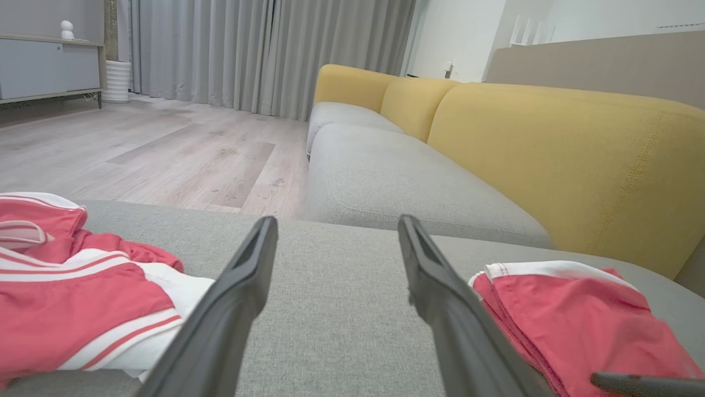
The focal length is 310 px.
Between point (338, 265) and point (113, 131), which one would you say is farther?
point (113, 131)

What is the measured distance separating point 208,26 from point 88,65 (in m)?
1.388

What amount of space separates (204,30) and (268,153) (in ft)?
6.818

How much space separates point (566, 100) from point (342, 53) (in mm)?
2960

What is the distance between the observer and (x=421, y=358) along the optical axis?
25.2 cm

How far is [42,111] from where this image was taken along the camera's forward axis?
1970mm

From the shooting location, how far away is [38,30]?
6.486ft

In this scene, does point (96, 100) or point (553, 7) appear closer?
point (553, 7)

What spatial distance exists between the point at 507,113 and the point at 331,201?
29.90 inches

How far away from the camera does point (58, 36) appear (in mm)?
2150

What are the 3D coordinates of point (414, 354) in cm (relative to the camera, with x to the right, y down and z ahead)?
(5.1, 12.8, 25.4)

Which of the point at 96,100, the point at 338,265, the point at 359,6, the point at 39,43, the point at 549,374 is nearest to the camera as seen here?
the point at 549,374

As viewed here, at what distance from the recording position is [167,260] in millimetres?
278

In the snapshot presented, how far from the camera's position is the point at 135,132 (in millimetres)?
1959

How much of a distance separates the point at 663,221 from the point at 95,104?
343.1 centimetres

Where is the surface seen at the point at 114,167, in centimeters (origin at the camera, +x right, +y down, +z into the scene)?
(-113.6, -15.0, 139.2)

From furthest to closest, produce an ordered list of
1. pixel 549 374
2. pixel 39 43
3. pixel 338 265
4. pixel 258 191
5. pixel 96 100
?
1. pixel 96 100
2. pixel 39 43
3. pixel 258 191
4. pixel 338 265
5. pixel 549 374

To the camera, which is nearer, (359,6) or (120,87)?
(120,87)

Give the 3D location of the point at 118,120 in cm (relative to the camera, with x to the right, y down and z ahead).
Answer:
(-170.0, -56.9, 212.6)

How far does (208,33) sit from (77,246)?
363.6 cm

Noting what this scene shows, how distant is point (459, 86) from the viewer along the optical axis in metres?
1.588

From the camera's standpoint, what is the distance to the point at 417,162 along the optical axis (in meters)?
1.065

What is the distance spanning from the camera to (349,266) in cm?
35.5
